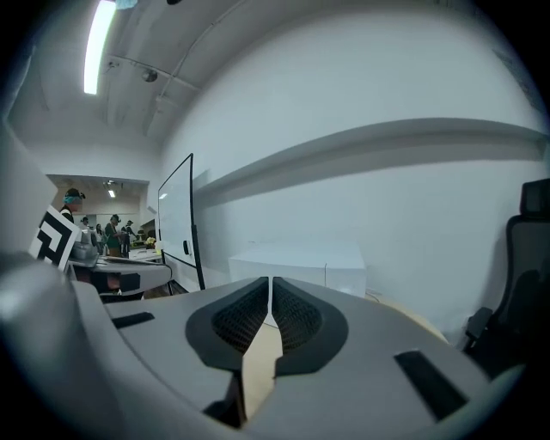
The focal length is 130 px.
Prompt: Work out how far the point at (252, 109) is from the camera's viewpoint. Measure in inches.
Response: It's 28.3 in away.

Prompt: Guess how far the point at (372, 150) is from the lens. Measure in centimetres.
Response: I'd say 52.8 cm.

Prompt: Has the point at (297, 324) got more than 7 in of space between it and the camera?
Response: No

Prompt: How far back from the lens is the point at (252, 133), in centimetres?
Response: Roughly 72.1 cm from the viewpoint.

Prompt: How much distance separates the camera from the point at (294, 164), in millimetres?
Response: 768 mm or so.

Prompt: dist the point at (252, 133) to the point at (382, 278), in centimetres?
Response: I get 110.1 cm.

